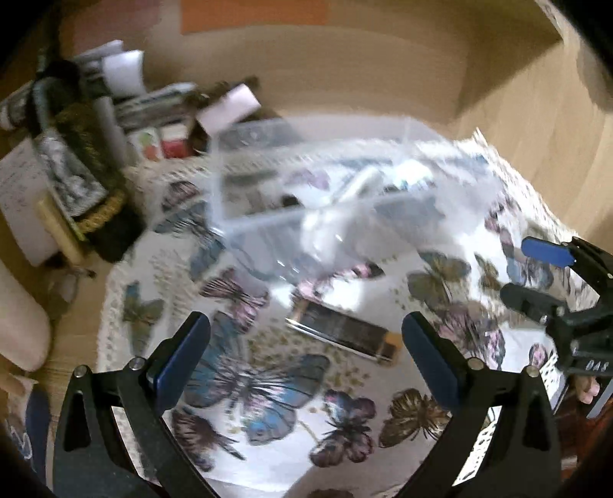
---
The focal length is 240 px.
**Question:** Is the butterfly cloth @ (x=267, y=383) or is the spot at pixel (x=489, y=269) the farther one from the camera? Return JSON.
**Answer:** {"estimate": "spot at pixel (x=489, y=269)"}

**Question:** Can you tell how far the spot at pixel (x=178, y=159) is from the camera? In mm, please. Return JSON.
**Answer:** {"estimate_mm": 220}

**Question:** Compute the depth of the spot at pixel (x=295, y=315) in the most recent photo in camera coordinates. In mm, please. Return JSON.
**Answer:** {"estimate_mm": 151}

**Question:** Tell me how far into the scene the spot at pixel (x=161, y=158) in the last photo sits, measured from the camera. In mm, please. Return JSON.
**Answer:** {"estimate_mm": 209}

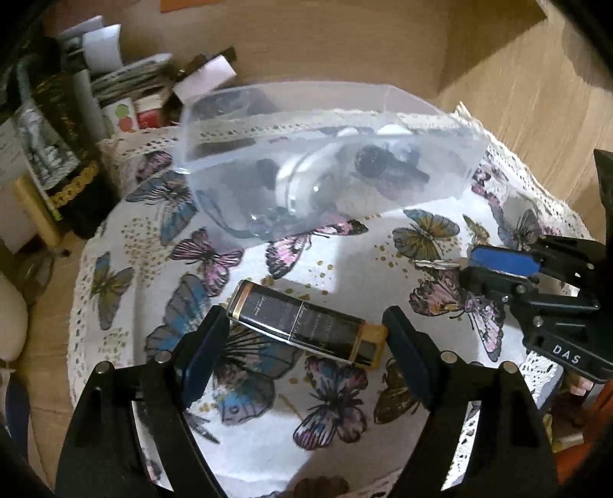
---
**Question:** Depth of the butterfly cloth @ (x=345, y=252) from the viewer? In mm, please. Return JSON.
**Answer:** {"estimate_mm": 160}

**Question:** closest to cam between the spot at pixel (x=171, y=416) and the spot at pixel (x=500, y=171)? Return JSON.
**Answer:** {"estimate": "spot at pixel (x=171, y=416)"}

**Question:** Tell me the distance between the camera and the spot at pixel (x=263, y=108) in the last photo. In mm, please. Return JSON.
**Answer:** {"estimate_mm": 234}

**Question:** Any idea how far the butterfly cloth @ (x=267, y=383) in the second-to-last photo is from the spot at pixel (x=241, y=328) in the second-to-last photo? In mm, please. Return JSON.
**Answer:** {"estimate_mm": 42}

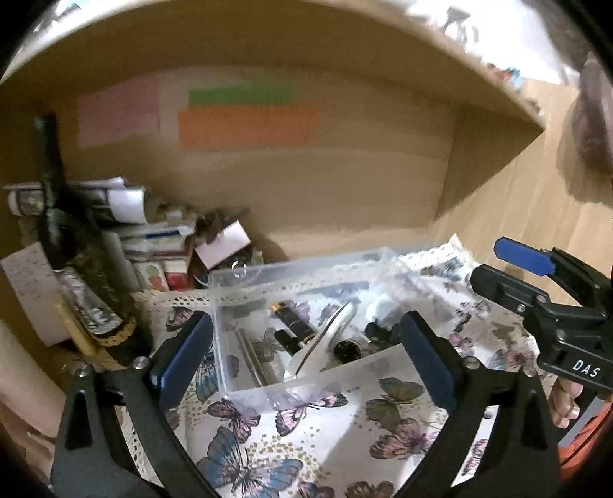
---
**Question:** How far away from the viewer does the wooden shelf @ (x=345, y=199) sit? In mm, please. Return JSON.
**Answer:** {"estimate_mm": 409}

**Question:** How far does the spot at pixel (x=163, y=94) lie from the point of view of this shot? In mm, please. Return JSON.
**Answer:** {"estimate_mm": 225}

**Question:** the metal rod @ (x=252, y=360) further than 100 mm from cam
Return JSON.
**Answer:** {"estimate": true}

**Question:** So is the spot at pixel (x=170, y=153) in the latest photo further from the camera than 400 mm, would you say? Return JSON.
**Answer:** {"estimate": false}

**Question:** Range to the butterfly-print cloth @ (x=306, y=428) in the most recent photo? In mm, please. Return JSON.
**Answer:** {"estimate_mm": 180}

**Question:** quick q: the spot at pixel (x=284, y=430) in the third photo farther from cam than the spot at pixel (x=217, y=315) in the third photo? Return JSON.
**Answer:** {"estimate": false}

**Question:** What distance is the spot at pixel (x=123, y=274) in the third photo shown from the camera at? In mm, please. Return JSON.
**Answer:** {"estimate_mm": 206}

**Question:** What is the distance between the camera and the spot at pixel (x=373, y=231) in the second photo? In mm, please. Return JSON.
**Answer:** {"estimate_mm": 174}

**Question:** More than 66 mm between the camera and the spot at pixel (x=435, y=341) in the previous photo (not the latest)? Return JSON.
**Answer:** {"estimate": true}

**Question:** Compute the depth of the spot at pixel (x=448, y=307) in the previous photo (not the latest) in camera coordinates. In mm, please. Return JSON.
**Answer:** {"estimate_mm": 137}

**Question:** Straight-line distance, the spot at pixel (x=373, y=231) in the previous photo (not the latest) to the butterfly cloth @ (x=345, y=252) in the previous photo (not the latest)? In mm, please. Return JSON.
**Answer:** {"estimate_mm": 32}

